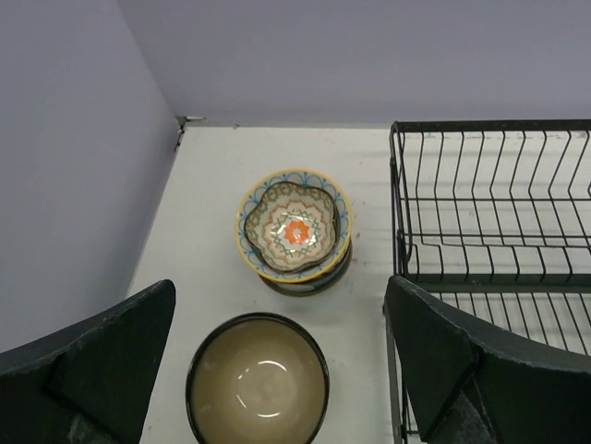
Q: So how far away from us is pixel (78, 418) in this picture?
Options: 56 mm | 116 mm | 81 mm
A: 81 mm
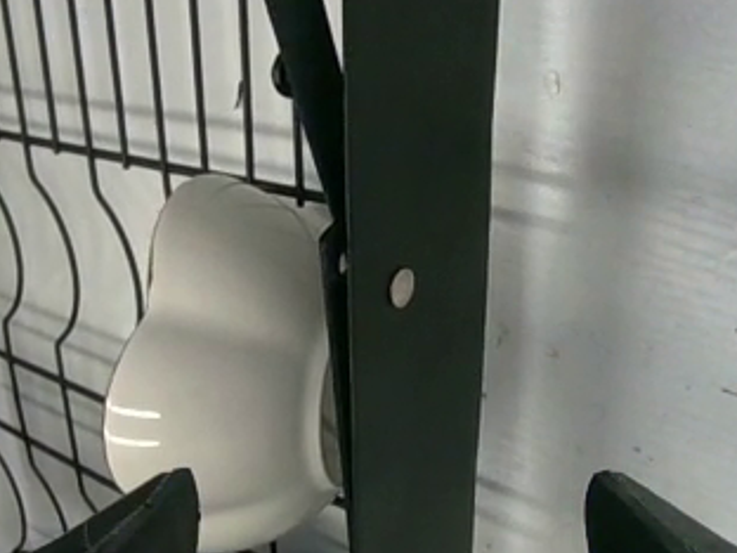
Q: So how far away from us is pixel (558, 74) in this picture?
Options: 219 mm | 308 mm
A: 219 mm
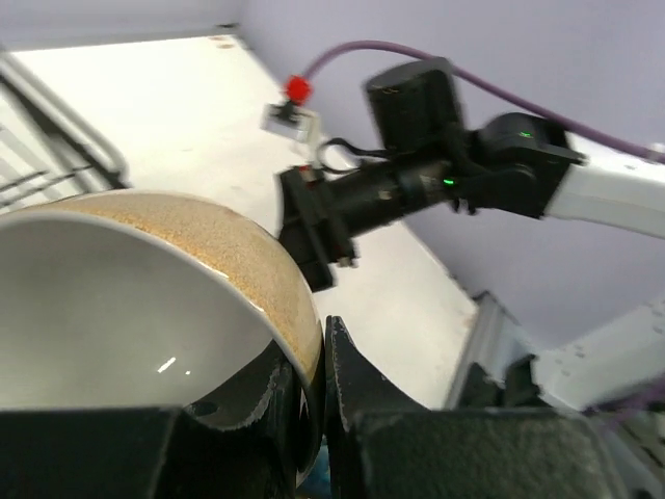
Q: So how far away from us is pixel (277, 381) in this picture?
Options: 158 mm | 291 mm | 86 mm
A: 86 mm
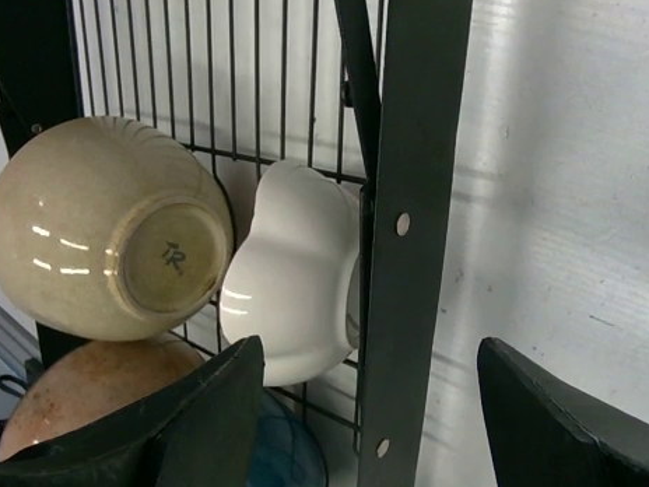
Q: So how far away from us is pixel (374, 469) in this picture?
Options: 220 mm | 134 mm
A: 220 mm
